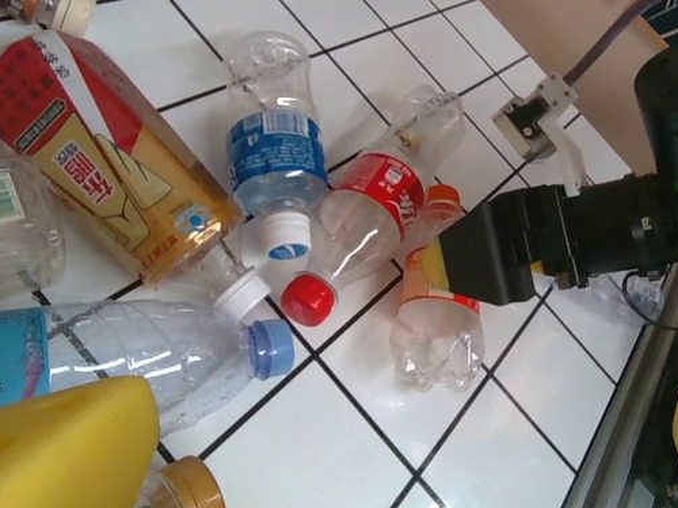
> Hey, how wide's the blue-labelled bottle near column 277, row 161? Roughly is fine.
0.06 m
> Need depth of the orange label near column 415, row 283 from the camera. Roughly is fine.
0.35 m
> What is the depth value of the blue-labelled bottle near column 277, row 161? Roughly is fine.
0.33 m
